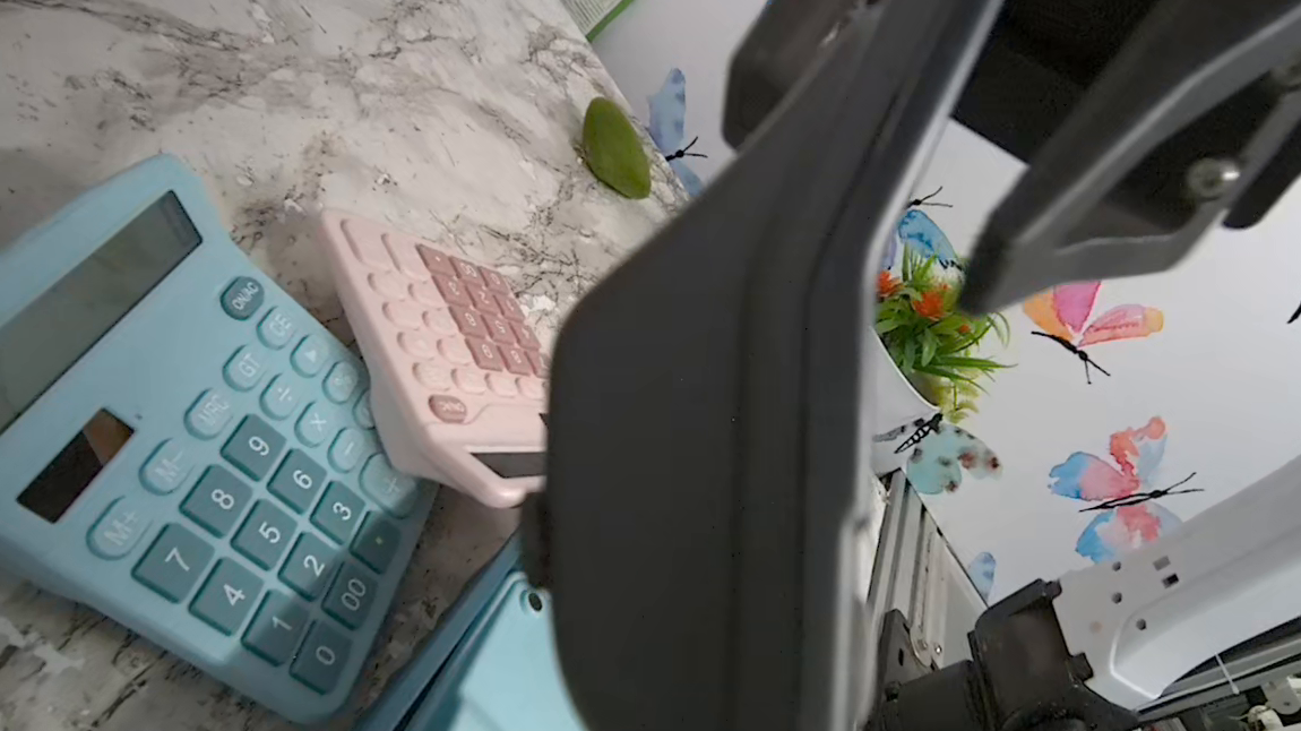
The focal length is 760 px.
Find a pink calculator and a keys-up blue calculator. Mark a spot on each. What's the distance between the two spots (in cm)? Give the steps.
Pink calculator: pixel (455, 360), depth ≈ 31.5 cm
Keys-up blue calculator: pixel (115, 406), depth ≈ 21.6 cm
Gap across the image ≈ 6.4 cm
Depth gap = 31.5 - 21.6 = 9.9 cm
Distance = √(gap across the image² + depth gap²) = √(6.4² + 9.9²) = 11.8 cm
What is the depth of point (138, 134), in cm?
29.2
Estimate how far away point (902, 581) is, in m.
0.676
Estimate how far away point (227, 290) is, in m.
0.260
